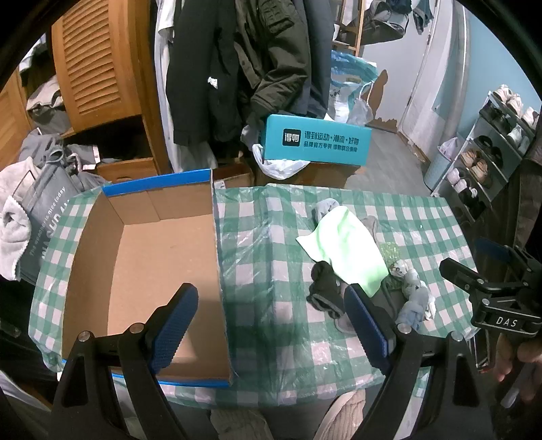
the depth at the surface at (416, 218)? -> 44.6 centimeters
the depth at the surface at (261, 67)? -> 50.3 centimeters
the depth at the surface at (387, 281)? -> 32.9 centimeters
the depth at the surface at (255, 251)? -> 35.1 centimeters
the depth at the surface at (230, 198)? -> 42.1 centimeters
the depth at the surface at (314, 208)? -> 42.5 centimeters
